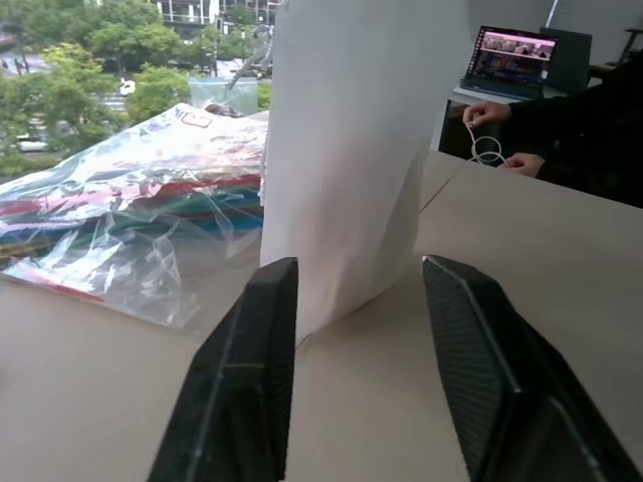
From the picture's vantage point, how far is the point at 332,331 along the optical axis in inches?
11.30

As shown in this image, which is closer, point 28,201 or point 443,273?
point 443,273

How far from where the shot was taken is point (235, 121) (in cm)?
56.6

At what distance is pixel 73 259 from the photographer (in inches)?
11.42

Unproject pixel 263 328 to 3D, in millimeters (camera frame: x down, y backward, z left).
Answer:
(15, -69, 10)

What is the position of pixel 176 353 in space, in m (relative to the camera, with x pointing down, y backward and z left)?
(0.072, -0.257, 0.094)

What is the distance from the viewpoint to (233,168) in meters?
0.403

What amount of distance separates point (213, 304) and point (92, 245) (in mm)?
104

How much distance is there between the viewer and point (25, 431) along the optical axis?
0.672 feet

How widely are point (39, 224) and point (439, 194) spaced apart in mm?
430

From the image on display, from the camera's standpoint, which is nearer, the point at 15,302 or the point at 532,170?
the point at 15,302

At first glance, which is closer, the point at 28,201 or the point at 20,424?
the point at 20,424

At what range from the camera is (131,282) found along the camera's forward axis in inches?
11.26

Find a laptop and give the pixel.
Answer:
[517,55]

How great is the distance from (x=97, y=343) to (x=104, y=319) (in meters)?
0.022

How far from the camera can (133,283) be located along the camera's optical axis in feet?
0.937

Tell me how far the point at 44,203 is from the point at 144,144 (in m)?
0.147

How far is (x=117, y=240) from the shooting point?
30.5cm
